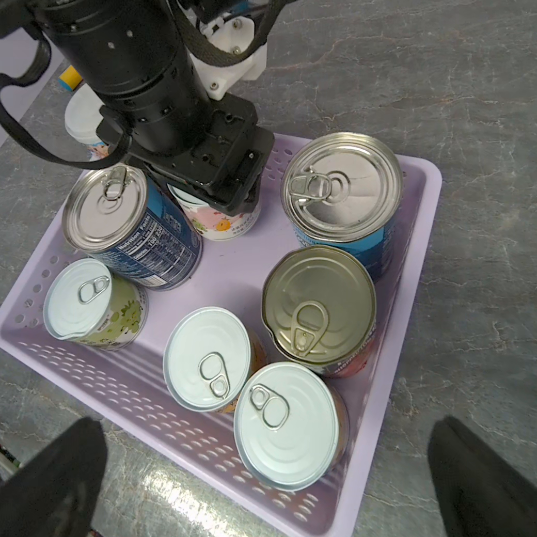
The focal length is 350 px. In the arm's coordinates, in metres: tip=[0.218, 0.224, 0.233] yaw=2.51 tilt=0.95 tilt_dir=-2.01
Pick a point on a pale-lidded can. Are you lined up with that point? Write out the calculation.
Pale-lidded can: pixel (317, 299)
Where the gripper would land if lowered straight down: (323, 434)
Error right in the picture: about 0.006 m
Error up in the picture: about 0.073 m
Picture right, in the arm's axes = (cos(yaw), sin(yaw)) = (cos(2.51), sin(2.51)) = (-0.807, 0.590)
Picture up, in the arm's axes = (-sin(yaw), cos(yaw)) = (-0.590, -0.807)
Move = error right * picture right + error up * picture up = 0.006 * (-0.807, 0.590) + 0.073 * (-0.590, -0.807) = (-0.048, -0.055) m
Goal = tip + move = (0.218, 0.224) + (-0.048, -0.055) = (0.170, 0.169) m
Distance to move = sqrt((-0.048)^2 + (-0.055)^2) = 0.073 m
Lined up (within 0.02 m)? 0.073 >= 0.02, so no
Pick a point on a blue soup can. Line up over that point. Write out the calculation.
Blue soup can: pixel (124, 223)
Where the gripper would land if lowered straight down: (323, 434)
Error right in the picture: about -0.148 m
Error up in the picture: about 0.143 m
Picture right, in the arm's axes = (cos(yaw), sin(yaw)) = (cos(2.51), sin(2.51)) = (-0.807, 0.590)
Picture up, in the arm's axes = (-sin(yaw), cos(yaw)) = (-0.590, -0.807)
Move = error right * picture right + error up * picture up = -0.148 * (-0.807, 0.590) + 0.143 * (-0.590, -0.807) = (0.035, -0.203) m
Goal = tip + move = (0.218, 0.224) + (0.035, -0.203) = (0.253, 0.021) m
Distance to move = sqrt(0.035^2 + (-0.203)^2) = 0.206 m
Lined up before moving (within 0.02 m)? 0.206 >= 0.02, so no
